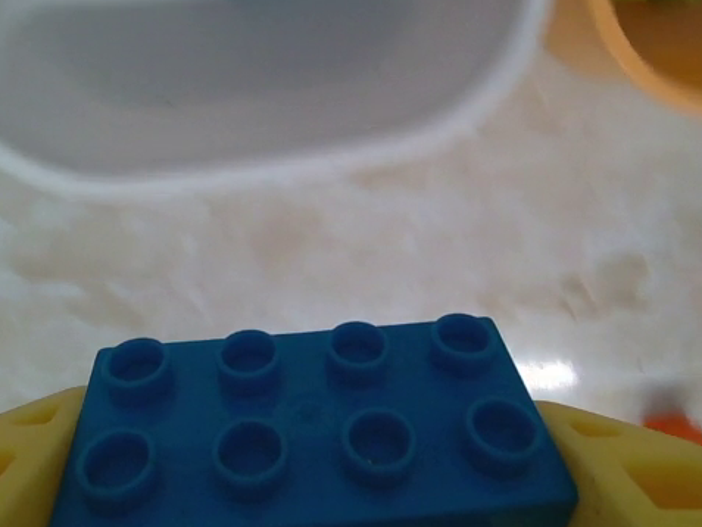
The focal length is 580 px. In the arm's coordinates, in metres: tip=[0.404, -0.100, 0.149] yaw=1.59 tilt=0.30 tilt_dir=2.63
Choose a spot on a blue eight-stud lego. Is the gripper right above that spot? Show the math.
Blue eight-stud lego: at (324, 439)
Where the gripper would land: (318, 426)
Gap right in the picture: about -0.002 m
Gap up in the picture: about 0.006 m (measured in the arm's xy plane; from this camera angle, the point appears below the landing spot)
Picture right, in the arm's axes = (cos(yaw), sin(yaw)) = (cos(1.59), sin(1.59)) = (-0.019, 1.000)
Picture up, in the arm's axes = (-sin(yaw), cos(yaw)) = (-1.000, -0.019)
Move = gap right * picture right + gap up * picture up = -0.002 * (-0.019, 1.000) + 0.006 * (-1.000, -0.019) = (-0.006, -0.002) m
Goal = tip + move = (0.404, -0.100) + (-0.006, -0.002) = (0.398, -0.102) m
Length of the move = sqrt((-0.006)^2 + (-0.002)^2) = 0.006 m
Lined up (within 0.02 m)? 0.006 < 0.02, so yes
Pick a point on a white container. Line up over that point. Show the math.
White container: at (499, 78)
Where the gripper would land: (318, 426)
Gap right in the picture: about 0.058 m
Gap up in the picture: about 0.058 m
Picture right, in the arm's axes = (cos(yaw), sin(yaw)) = (cos(1.59), sin(1.59)) = (-0.019, 1.000)
Picture up, in the arm's axes = (-sin(yaw), cos(yaw)) = (-1.000, -0.019)
Move = gap right * picture right + gap up * picture up = 0.058 * (-0.019, 1.000) + 0.058 * (-1.000, -0.019) = (-0.059, 0.057) m
Goal = tip + move = (0.404, -0.100) + (-0.059, 0.057) = (0.345, -0.043) m
Length of the move = sqrt((-0.059)^2 + 0.057^2) = 0.082 m
Lined up to begin with (within 0.02 m)? 0.082 >= 0.02, so no
